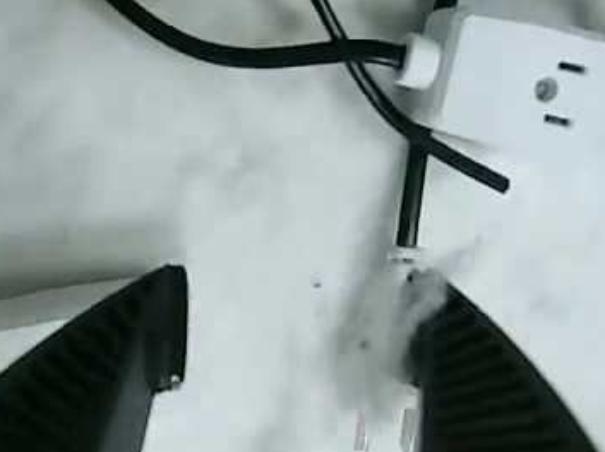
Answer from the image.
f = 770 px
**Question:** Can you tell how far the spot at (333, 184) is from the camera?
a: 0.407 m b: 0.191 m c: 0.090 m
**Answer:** b

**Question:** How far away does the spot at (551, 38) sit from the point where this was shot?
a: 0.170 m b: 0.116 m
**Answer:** a

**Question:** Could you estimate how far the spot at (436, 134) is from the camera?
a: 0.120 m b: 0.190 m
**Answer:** b

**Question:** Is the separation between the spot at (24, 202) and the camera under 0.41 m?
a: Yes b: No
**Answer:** a

